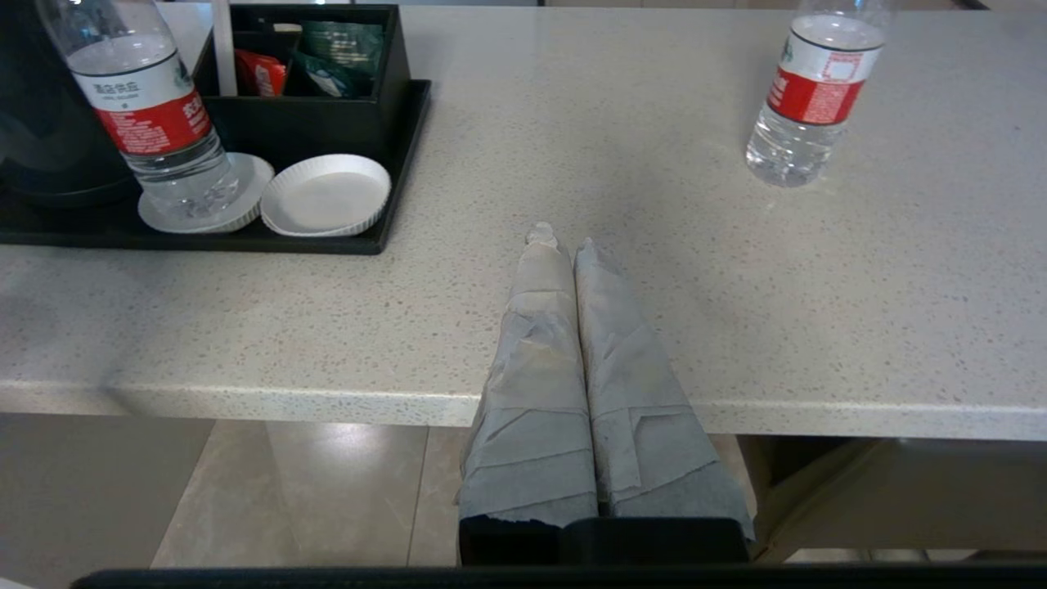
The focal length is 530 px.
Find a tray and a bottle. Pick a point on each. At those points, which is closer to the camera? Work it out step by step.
Tray: pixel (107, 226), depth ~ 41.1 cm
Bottle: pixel (834, 43), depth ~ 35.9 cm
Comparison: 35.9 < 41.1
Closer: bottle
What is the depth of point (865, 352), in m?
0.335
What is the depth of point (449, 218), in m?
0.425
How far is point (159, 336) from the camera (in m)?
0.352
